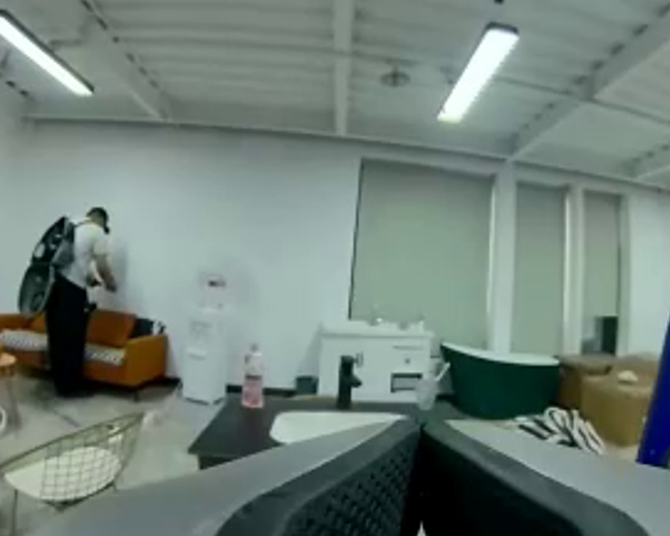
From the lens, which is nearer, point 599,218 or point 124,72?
point 124,72

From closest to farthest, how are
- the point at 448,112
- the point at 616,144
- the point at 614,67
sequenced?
the point at 614,67 → the point at 448,112 → the point at 616,144

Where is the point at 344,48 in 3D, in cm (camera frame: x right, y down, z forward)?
(2.5, -142.0, 218.8)

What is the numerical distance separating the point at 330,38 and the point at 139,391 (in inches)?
132.27

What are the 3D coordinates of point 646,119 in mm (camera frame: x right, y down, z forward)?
(2721, -1310, 2434)

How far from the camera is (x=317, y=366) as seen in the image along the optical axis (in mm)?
3648

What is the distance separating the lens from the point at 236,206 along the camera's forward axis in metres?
3.754

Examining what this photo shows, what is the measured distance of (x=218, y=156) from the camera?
3.781 meters

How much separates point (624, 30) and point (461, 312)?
2.924m

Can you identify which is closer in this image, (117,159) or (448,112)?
(448,112)

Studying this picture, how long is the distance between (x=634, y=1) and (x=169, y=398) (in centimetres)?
445.6

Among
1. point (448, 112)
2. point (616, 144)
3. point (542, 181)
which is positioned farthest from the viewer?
point (542, 181)

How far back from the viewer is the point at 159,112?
350.6 cm

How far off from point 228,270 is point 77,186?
6.590ft

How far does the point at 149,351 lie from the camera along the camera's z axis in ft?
11.005

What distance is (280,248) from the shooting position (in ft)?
12.212

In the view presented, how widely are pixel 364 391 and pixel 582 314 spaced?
2.613 metres

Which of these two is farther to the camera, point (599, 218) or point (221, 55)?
point (599, 218)

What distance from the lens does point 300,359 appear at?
3.656 m

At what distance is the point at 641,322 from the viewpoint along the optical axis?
354.0 cm

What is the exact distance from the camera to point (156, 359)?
3470 mm

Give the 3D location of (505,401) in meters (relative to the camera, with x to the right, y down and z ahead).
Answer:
(1.462, 1.210, 2.980)

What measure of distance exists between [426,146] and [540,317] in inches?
89.11
